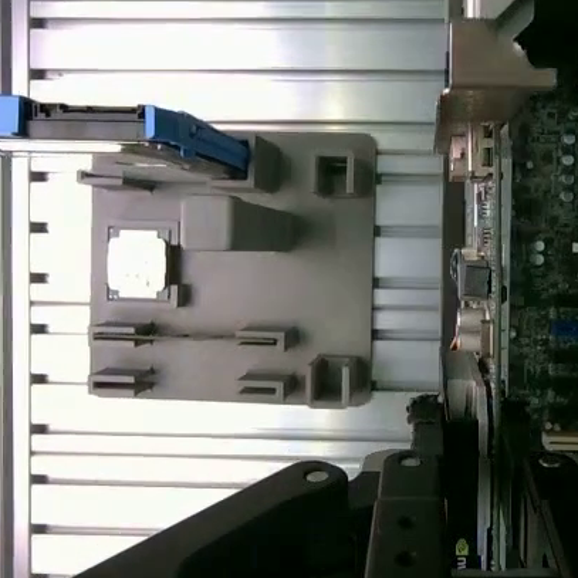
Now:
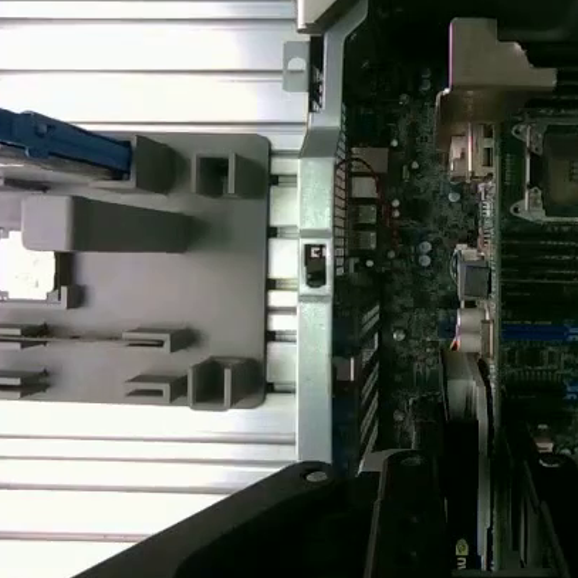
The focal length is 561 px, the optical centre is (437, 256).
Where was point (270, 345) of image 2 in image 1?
[376, 344]
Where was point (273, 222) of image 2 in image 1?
[378, 220]
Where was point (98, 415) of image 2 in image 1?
[203, 413]
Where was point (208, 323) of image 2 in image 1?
[313, 321]
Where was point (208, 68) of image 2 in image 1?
[313, 68]
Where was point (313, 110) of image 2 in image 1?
hidden
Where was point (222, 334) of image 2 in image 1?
[328, 332]
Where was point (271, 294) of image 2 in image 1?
[378, 293]
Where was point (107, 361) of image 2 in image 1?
[214, 359]
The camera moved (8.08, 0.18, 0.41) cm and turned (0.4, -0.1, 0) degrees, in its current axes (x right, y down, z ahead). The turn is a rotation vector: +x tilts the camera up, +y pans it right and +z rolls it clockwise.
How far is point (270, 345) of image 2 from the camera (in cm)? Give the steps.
Match in image 1: (376, 344)
Lens distortion: small
Corrected for the turn = (376, 344) rotated by (-0.4, 0.1, 0) degrees = (377, 348)
Disparity in x = 377 − 270 = 107 px
Pixels from centre = 377 − 437 = -60 px
Depth = (focal length × move right − pixels from centre × move ahead) / disparity = (561 × 8.08 − (-60) × 0.41) / 107 = (4532.88 − (-24.6)) / 107 = 4557.48 / 107 = 42.6 cm
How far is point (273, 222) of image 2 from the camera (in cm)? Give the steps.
Match in image 1: (378, 220)
Lens distortion: small
Corrected for the turn = (378, 220) rotated by (-0.4, 0.1, 0) degrees = (379, 224)
Disparity in x = 379 − 273 = 106 px
Pixels from centre = 379 − 437 = -58 px
Depth = (focal length × move right − pixels from centre × move ahead) / disparity = (561 × 8.08 − (-58) × 0.41) / 106 = (4532.88 − (-23.78)) / 106 = 4556.66 / 106 = 43.0 cm
